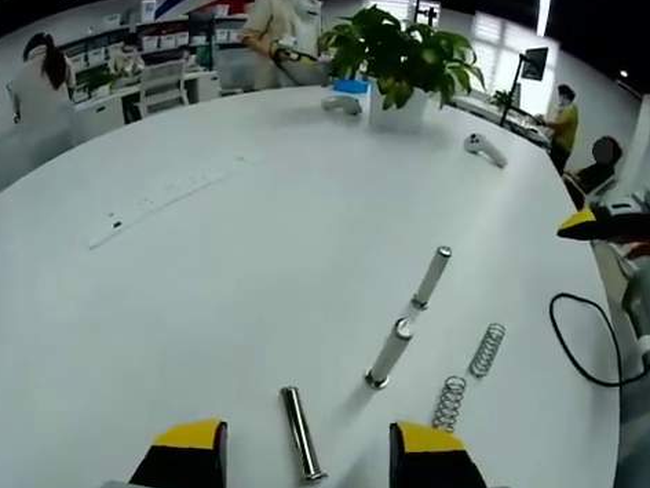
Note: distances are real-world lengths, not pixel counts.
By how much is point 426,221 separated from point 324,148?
0.828 ft

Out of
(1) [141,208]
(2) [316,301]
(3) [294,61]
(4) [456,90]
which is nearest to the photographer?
(2) [316,301]

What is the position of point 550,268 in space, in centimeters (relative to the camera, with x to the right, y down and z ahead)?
(30.7, 1.8, 30.9)

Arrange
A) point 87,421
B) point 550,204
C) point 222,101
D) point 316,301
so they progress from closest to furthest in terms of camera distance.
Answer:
1. point 87,421
2. point 316,301
3. point 550,204
4. point 222,101

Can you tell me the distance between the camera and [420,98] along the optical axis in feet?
2.042

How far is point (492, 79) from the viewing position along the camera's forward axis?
3.945 m

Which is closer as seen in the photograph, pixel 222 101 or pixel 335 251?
pixel 335 251

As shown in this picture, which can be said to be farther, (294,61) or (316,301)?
(294,61)

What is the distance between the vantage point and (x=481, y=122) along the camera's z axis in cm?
134.5

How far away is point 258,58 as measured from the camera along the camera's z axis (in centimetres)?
121.0

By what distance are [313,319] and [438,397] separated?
0.106 m

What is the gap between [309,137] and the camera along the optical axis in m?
0.559

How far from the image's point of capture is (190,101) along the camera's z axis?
256.8 centimetres

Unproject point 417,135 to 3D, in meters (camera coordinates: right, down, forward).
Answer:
(0.239, -0.287, 0.695)

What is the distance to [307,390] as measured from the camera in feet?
0.531

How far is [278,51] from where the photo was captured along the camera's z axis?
1.094 m

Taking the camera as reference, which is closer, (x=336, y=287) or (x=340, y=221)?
(x=336, y=287)

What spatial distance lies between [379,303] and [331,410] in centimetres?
9.8

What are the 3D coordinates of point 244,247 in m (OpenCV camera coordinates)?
(-0.075, 0.002, 0.265)

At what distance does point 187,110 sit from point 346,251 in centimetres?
81.0

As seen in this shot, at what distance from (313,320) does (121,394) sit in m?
0.148

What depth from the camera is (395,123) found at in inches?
26.51

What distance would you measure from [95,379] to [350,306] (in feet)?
0.663
